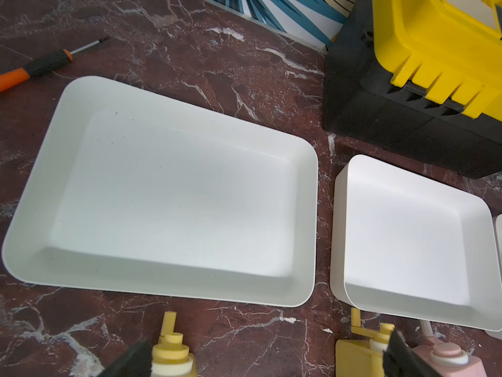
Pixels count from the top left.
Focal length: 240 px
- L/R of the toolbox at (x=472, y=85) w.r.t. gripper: Right
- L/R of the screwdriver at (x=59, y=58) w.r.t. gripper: Left
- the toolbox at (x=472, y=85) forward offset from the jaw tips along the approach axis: 214 mm
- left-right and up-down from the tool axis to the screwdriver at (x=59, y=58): Left: 226 mm; up: 111 mm
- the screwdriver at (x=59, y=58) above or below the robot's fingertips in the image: Above
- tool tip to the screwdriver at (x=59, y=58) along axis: 241 mm
